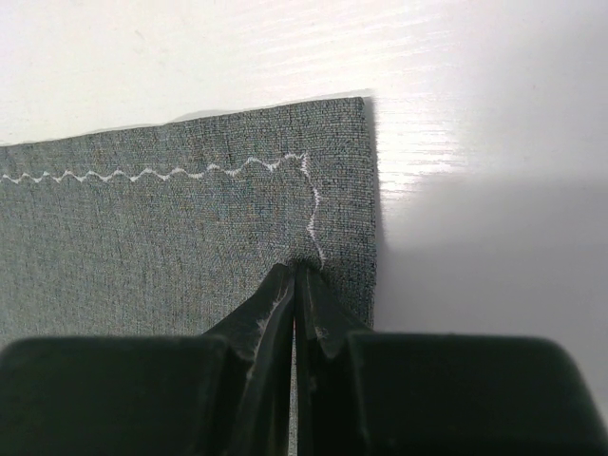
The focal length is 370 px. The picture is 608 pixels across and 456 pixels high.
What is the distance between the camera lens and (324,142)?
130 millimetres

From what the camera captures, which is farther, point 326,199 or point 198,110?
point 198,110

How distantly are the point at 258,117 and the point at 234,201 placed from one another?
0.115 ft

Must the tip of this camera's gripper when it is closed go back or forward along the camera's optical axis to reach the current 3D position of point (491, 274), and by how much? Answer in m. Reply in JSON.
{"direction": "back", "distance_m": 0.027}

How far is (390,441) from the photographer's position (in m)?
0.03

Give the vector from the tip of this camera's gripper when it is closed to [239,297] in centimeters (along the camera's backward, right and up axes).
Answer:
(-1.2, -2.4, -1.3)

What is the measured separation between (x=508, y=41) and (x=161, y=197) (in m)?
0.14

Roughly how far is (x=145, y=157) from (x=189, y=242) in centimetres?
4.4

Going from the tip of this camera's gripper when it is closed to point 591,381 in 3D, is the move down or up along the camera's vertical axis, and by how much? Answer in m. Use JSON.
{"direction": "down", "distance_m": 0.030}

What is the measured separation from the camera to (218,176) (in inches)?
6.04

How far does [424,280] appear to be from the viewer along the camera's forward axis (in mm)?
132

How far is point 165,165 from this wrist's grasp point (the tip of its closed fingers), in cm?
7.5

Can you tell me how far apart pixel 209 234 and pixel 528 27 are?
0.437 ft

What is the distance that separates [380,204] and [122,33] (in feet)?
0.47

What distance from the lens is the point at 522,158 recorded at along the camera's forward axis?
0.11m

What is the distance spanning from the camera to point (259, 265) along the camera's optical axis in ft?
0.50

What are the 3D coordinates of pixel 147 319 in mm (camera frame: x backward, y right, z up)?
(-189, -78, -48)

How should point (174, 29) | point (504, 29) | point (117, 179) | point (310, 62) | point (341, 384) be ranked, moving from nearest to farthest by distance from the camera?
point (341, 384), point (504, 29), point (310, 62), point (174, 29), point (117, 179)

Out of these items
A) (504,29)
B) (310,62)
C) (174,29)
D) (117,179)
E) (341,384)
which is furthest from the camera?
(117,179)

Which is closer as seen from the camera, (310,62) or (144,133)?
(310,62)

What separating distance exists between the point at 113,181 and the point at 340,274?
0.12m

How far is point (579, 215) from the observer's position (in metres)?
0.11

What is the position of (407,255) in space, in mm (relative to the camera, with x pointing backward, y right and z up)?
(-133, 38, -11)

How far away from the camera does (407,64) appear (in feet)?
0.40

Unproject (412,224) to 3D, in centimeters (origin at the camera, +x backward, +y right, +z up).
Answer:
(-13.0, 3.9, 0.0)

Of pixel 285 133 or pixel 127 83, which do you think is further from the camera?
pixel 127 83

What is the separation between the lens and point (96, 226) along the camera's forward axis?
0.638ft
